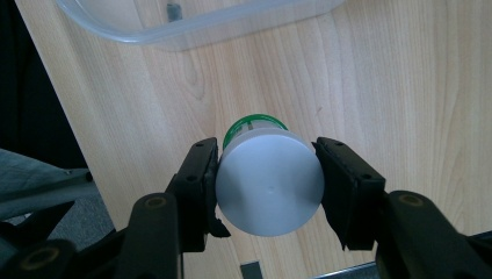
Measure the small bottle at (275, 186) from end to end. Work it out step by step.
Physical span: about 3.8 cm
Opposite edges: (222, 155), (316, 211)
Span in pixels = sqrt((316 - 222)^2 + (211 - 155)^2) = 109 px
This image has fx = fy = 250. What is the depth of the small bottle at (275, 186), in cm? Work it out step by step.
Depth = focal length * physical span / span in pixels = 250 * 3.8 / 109 = 8.7 cm
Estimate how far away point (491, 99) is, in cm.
24.1
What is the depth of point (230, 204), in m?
0.087
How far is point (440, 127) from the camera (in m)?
0.245
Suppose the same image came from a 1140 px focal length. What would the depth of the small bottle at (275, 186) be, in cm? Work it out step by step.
Depth = focal length * physical span / span in pixels = 1140 * 3.8 / 109 = 39.7 cm
